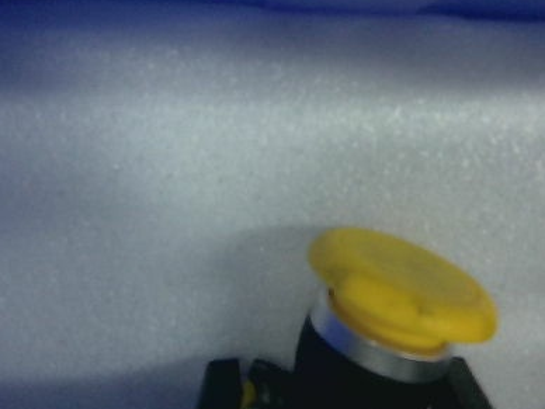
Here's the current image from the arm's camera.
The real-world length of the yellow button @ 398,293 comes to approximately 4.0 cm.
